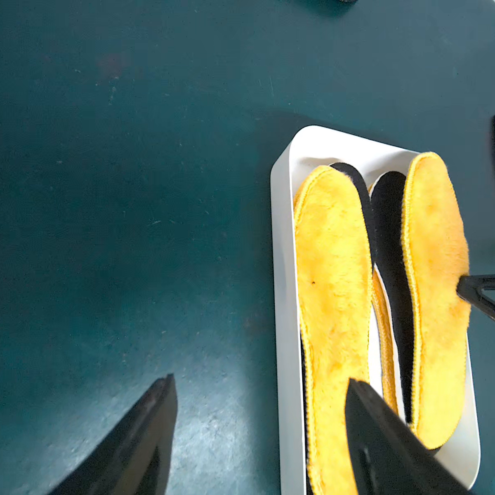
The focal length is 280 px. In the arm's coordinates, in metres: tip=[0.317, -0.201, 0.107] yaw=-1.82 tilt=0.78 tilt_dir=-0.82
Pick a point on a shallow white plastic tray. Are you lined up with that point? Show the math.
Shallow white plastic tray: at (317, 147)
Spot straight below the gripper: (194, 347)
Gap right in the picture ≈ 0.083 m
Gap up in the picture ≈ 0.137 m
Picture right, in the arm's axes = (cos(yaw), sin(yaw)) = (cos(-1.82), sin(-1.82)) = (-0.247, -0.969)
Picture up, in the arm's axes = (-sin(yaw), cos(yaw)) = (0.969, -0.247)
Move = gap right * picture right + gap up * picture up = 0.083 * (-0.247, -0.969) + 0.137 * (0.969, -0.247) = (0.112, -0.114) m
New position = tip + move = (0.317, -0.201) + (0.112, -0.114) = (0.429, -0.315) m
Distance to move = sqrt(0.112^2 + (-0.114)^2) = 0.160 m
Lined up (within 0.02 m)? 0.160 >= 0.02, so no
